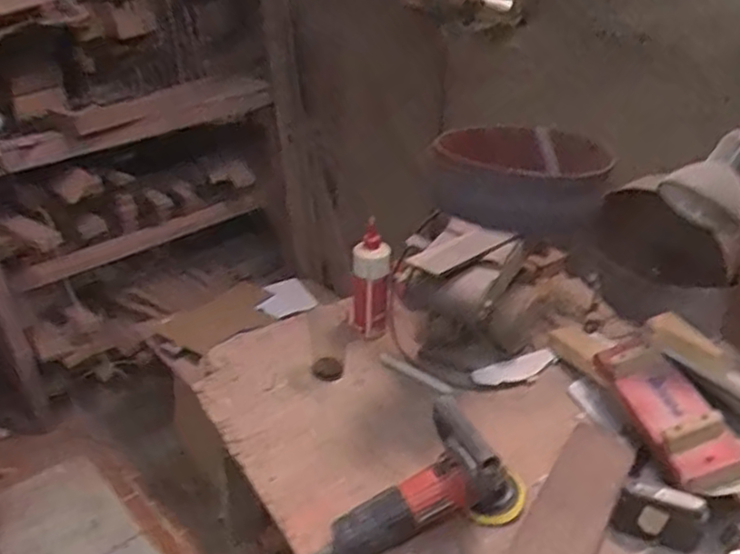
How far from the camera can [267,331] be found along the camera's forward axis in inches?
52.15

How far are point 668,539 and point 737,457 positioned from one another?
0.142 meters

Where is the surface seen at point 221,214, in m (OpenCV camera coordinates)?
(-0.481, -0.202, 2.212)

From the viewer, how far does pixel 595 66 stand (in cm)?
138.4

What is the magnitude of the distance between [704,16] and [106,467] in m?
1.825

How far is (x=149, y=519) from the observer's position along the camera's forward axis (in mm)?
1852

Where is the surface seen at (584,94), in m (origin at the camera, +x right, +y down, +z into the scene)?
(0.444, -0.378, 1.416)

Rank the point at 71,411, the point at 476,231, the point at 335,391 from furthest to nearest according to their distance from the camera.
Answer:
the point at 71,411
the point at 335,391
the point at 476,231

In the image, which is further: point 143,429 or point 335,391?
point 143,429

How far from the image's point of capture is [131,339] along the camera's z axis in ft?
6.146

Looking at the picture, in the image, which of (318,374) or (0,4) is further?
(0,4)

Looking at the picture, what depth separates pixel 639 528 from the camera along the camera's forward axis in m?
0.893

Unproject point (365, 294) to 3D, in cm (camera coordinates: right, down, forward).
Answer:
(-0.8, 3.3, 126.2)

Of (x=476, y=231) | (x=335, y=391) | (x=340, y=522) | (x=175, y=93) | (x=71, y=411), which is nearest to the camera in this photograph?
(x=340, y=522)

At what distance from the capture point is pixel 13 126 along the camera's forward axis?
5.753 ft

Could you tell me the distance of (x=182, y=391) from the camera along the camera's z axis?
1996mm

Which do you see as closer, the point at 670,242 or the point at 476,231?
the point at 476,231

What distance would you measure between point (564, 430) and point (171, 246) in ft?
5.071

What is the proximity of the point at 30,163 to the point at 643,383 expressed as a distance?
5.019 feet

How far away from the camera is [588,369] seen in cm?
119.1

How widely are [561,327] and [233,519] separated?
101.6cm

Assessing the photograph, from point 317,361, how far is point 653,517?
23.45 inches

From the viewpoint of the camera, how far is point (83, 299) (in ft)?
6.625
